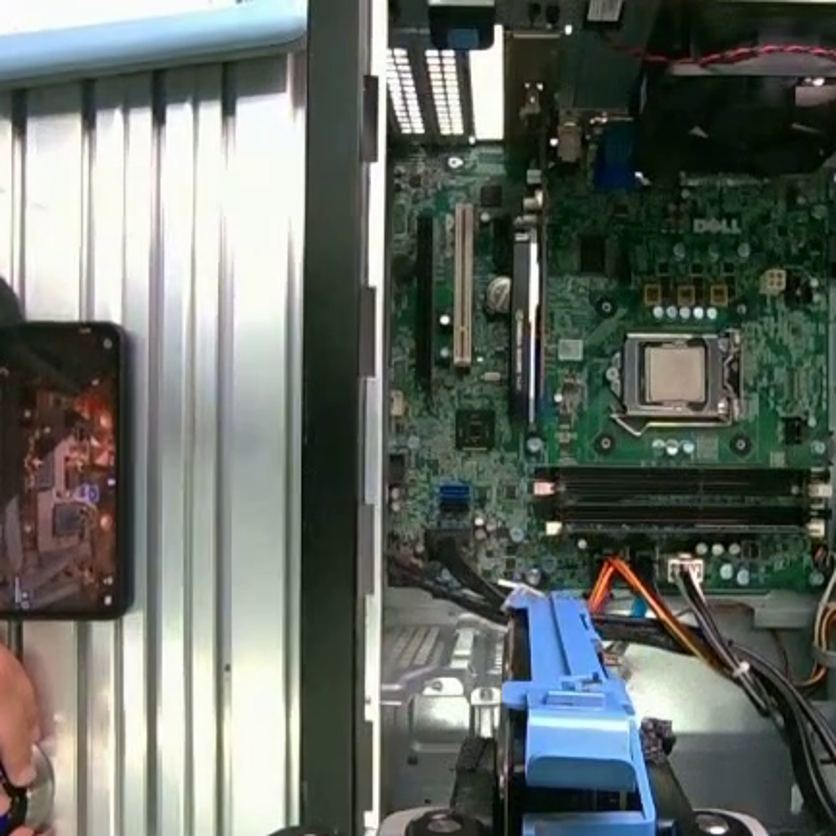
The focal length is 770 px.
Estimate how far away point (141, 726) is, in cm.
43.5
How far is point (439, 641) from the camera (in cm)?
37.0
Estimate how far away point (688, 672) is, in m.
0.437
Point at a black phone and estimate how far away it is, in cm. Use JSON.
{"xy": [56, 516], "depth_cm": 42.0}
